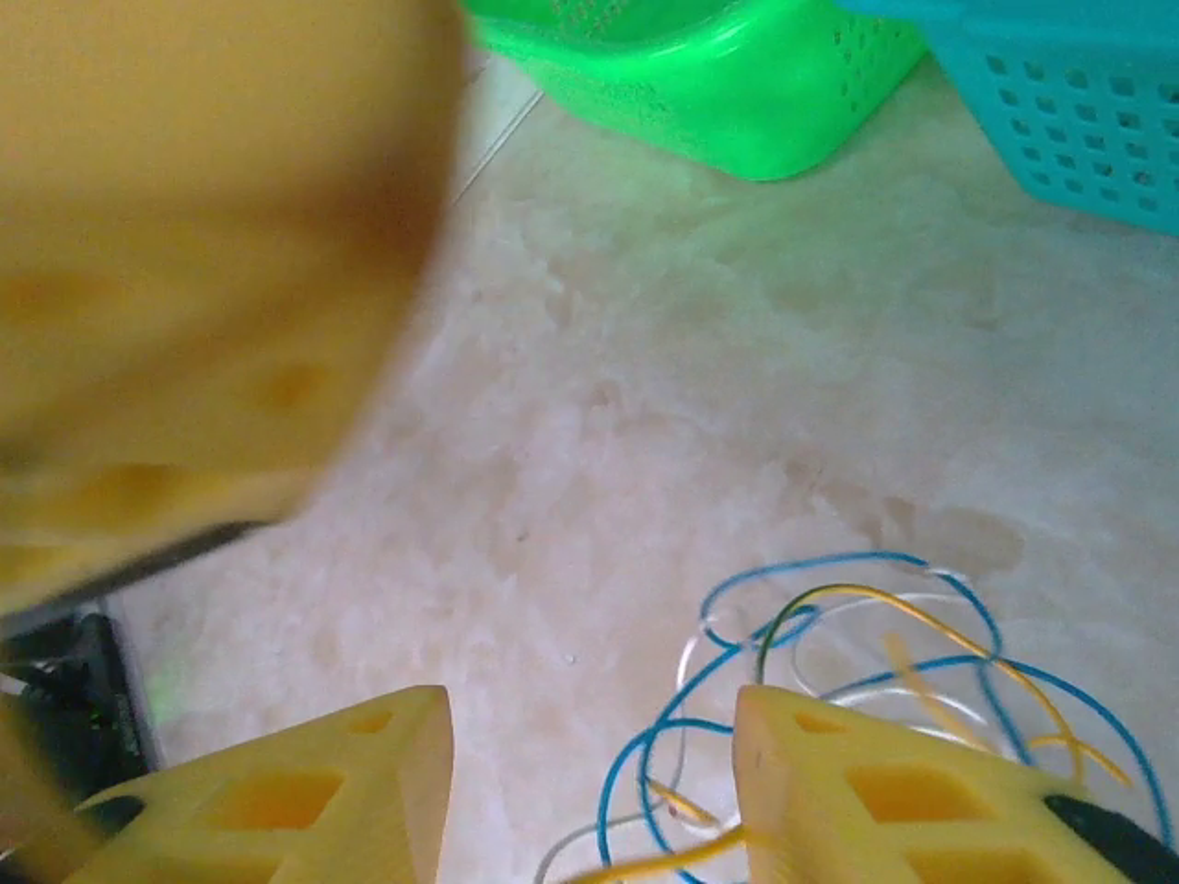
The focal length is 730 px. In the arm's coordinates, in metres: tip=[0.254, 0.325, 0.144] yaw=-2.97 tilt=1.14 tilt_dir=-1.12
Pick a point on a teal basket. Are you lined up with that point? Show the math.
Teal basket: at (1071, 81)
Going straight down, the gripper lands at: (594, 723)
Offset right in the image ≈ 0.102 m
Offset up in the image ≈ 0.148 m
Image right, in the arm's axes = (cos(yaw), sin(yaw)) = (cos(-2.97), sin(-2.97)) = (-0.985, -0.171)
Image up, in the arm's axes = (-sin(yaw), cos(yaw)) = (0.171, -0.985)
Move = offset right × image right + offset up × image up = 0.102 × (-0.985, -0.171) + 0.148 × (0.171, -0.985) = (-0.075, -0.163) m
Target = tip + move = (0.254, 0.325) + (-0.075, -0.163) = (0.179, 0.162) m
Distance to move = √((-0.075)² + (-0.163)²) = 0.179 m
Lined up (within 0.02 m)? 0.179 ≥ 0.02, so no
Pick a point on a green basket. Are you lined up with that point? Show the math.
Green basket: at (750, 87)
Going straight down, the gripper lands at: (594, 723)
Offset right in the image ≈ 0.029 m
Offset up in the image ≈ 0.217 m
Image right, in the arm's axes = (cos(yaw), sin(yaw)) = (cos(-2.97), sin(-2.97)) = (-0.985, -0.171)
Image up, in the arm's axes = (-sin(yaw), cos(yaw)) = (0.171, -0.985)
Move = offset right × image right + offset up × image up = 0.029 × (-0.985, -0.171) + 0.217 × (0.171, -0.985) = (0.009, -0.219) m
Target = tip + move = (0.254, 0.325) + (0.009, -0.219) = (0.263, 0.106) m
Distance to move = √(0.009² + (-0.219)²) = 0.219 m
Lined up (within 0.02 m)? 0.219 ≥ 0.02, so no
